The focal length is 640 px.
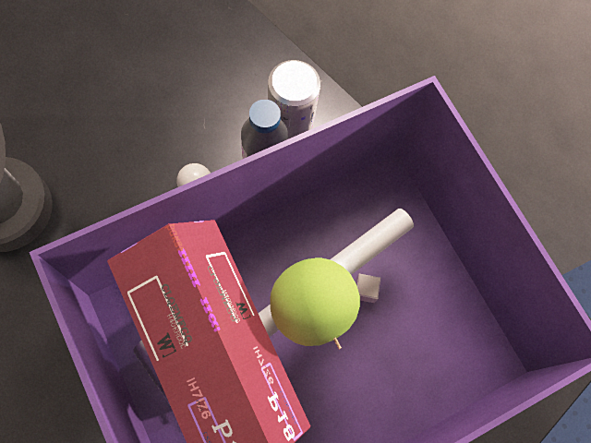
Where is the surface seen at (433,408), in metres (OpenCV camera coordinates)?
(0.147, 0.199, 0.675)

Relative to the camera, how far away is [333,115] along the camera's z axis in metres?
0.781

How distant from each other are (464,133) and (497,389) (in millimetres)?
286

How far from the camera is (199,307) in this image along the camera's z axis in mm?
499

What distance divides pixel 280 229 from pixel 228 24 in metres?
0.282

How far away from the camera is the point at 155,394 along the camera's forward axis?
66.5 cm

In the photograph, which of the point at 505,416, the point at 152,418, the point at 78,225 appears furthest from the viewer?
the point at 78,225

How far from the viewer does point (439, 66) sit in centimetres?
122.7

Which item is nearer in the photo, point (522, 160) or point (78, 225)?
point (78, 225)

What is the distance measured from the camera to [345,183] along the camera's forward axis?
75.1 centimetres

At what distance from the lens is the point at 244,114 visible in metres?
0.775

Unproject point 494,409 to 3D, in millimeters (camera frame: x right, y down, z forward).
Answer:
(177, 167, 563)

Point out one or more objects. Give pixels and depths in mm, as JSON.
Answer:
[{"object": "block", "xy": [367, 287], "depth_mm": 688}, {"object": "can", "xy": [295, 94], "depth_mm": 636}]

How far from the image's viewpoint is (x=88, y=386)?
0.504 meters

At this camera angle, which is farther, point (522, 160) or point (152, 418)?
point (522, 160)

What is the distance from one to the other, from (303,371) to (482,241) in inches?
9.20

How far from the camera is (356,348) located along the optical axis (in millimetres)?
691

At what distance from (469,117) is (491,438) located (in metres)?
0.750
